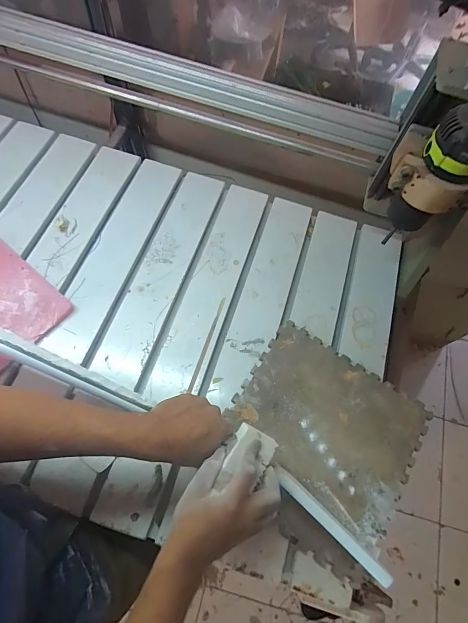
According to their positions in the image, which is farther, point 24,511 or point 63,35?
point 63,35

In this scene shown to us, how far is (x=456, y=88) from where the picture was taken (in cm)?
41.3

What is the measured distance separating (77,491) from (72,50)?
28.86 inches

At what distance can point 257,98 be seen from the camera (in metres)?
0.544

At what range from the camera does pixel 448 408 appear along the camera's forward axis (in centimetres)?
133.2

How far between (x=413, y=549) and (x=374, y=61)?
105.94 inches

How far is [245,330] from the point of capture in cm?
61.0

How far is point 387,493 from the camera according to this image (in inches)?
19.54

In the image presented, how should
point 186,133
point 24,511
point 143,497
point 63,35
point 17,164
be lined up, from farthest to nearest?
point 186,133 → point 17,164 → point 63,35 → point 143,497 → point 24,511

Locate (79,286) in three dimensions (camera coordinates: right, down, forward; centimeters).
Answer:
(-29.1, -4.5, 63.1)

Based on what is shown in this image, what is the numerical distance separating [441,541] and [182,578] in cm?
127.8

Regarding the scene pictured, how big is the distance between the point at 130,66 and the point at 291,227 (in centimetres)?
40.5

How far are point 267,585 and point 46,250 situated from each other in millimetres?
1228

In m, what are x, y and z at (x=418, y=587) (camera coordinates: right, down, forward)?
(0.640, 0.960, 1.071)

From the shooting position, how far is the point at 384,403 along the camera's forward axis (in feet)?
1.823

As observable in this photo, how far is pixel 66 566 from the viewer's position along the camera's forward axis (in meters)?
0.398

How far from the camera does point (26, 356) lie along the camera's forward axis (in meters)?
0.414

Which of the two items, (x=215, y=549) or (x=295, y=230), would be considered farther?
(x=295, y=230)

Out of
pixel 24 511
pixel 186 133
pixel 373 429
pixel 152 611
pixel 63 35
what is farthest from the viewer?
pixel 186 133

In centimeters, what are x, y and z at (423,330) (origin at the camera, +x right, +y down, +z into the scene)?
(80.0, 8.2, 135.2)

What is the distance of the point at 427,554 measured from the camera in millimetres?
1119

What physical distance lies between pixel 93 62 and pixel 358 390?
0.734m

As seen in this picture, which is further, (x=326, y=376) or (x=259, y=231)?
(x=259, y=231)
